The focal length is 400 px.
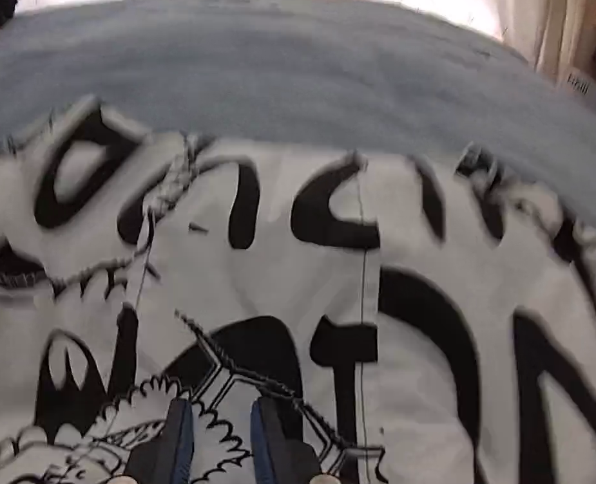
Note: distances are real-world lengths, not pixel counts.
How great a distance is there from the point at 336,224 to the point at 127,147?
0.108 meters

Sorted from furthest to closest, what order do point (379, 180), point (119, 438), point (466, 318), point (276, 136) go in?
point (276, 136) → point (379, 180) → point (466, 318) → point (119, 438)

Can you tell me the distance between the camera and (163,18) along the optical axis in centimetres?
58.3

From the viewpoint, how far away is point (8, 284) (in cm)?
12.0

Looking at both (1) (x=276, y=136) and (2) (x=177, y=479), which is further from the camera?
(1) (x=276, y=136)

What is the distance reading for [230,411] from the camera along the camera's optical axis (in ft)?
0.347

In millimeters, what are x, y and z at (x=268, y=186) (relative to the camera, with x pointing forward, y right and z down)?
(172, -12, -24)

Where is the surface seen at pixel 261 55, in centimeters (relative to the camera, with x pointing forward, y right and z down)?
(44.3, -3.4, -22.9)

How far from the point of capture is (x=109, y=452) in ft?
0.298

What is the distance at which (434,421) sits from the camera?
0.379 feet

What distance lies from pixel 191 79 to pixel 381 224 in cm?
29.2

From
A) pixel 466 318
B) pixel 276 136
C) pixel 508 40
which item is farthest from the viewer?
pixel 508 40

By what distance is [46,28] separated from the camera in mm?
604

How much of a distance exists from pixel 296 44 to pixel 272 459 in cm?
51.4

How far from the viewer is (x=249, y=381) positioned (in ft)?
0.377

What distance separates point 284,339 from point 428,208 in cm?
9.6

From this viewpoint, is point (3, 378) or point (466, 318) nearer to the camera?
point (3, 378)

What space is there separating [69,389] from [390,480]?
107 millimetres

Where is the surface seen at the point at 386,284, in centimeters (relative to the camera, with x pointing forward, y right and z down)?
(14.6, 3.3, 1.5)

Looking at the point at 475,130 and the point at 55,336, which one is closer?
the point at 55,336

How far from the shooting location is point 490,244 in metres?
0.170

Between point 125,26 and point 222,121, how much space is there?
431 mm

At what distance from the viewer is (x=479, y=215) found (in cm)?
18.1
